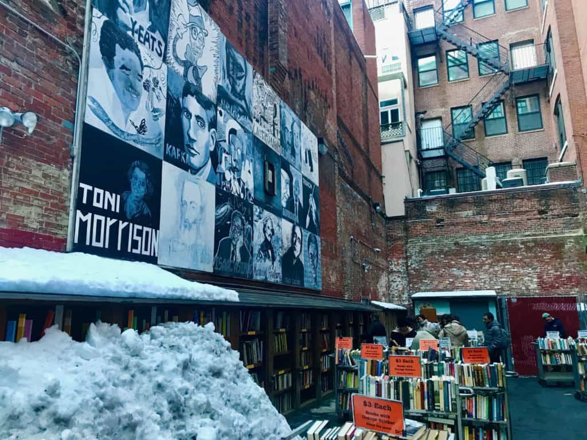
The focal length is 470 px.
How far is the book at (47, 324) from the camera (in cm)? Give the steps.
Endpoints: (50, 310), (42, 336)
Actual size ~ 26.1 cm
Size in pixels = sqrt((50 - 42)**2 + (336 - 310)**2) = 27 px
Distance = focal length * actual size / size in pixels = 470 * 26.1 / 27 = 454.3 cm
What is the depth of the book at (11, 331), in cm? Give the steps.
Endpoints: (12, 320), (10, 341)
Actual size ~ 18.7 cm
Size in pixels = sqrt((12 - 10)**2 + (341 - 320)**2) = 21 px
Distance = focal length * actual size / size in pixels = 470 * 18.7 / 21 = 418.5 cm
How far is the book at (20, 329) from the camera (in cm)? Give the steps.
Endpoints: (22, 313), (18, 341)
Actual size ~ 25.5 cm
Size in pixels = sqrt((22 - 18)**2 + (341 - 313)**2) = 28 px
Distance = focal length * actual size / size in pixels = 470 * 25.5 / 28 = 428.0 cm
